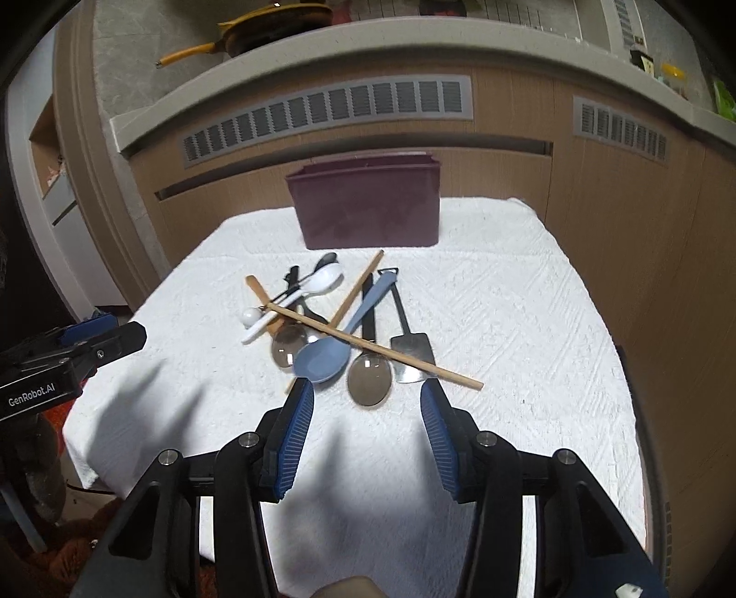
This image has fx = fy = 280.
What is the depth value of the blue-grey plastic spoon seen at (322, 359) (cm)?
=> around 21 cm
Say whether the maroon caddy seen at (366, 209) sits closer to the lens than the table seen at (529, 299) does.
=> no
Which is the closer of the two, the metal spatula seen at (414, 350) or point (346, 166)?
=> the metal spatula seen at (414, 350)
